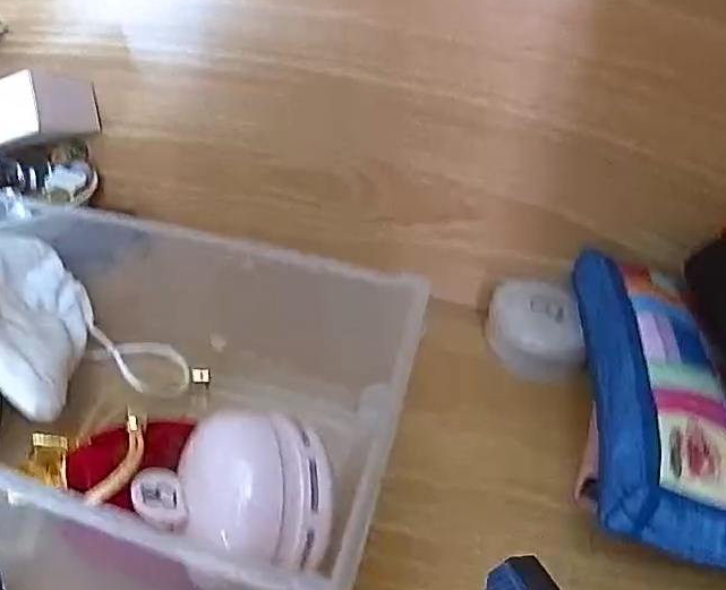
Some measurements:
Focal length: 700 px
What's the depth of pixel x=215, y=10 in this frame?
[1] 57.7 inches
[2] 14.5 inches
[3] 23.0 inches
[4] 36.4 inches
2

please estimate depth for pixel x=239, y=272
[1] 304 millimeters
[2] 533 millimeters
1

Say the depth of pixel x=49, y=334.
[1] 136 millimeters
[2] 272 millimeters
2

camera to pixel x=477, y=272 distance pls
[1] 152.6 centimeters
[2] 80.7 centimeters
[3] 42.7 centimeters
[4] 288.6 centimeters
3

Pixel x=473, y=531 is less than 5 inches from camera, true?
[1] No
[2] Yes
1

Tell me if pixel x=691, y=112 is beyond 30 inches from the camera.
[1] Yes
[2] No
2

